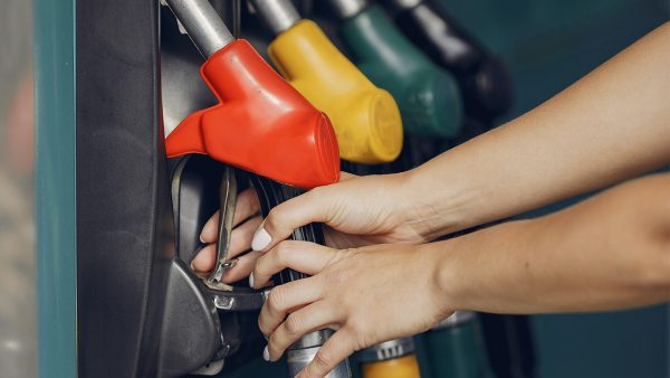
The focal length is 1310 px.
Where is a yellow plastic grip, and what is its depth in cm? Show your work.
Position in the image: (340, 94)
Endpoints: (285, 31), (395, 157)
Span in the image = sqrt((395 - 285)^2 + (157 - 31)^2) = 167 px
Physical span: about 15.2 cm
Distance = focal length * physical span / span in the image = 1310 * 15.2 / 167 = 119.2 cm
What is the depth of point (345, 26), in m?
1.287
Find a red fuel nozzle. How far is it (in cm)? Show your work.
Position in the image: (259, 122)
Endpoints: (201, 75), (337, 171)
Span in the image = sqrt((337 - 201)^2 + (171 - 75)^2) = 166 px
Physical span: about 14.0 cm
Distance = focal length * physical span / span in the image = 1310 * 14.0 / 166 = 110.5 cm
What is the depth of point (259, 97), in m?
1.091
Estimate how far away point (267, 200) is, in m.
1.162
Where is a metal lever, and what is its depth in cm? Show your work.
Position in the image: (225, 228)
Endpoints: (219, 289), (230, 167)
Span in the image = sqrt((230 - 219)^2 + (289 - 167)^2) = 122 px
Physical span: about 10.8 cm
Distance = focal length * physical span / span in the image = 1310 * 10.8 / 122 = 116.0 cm
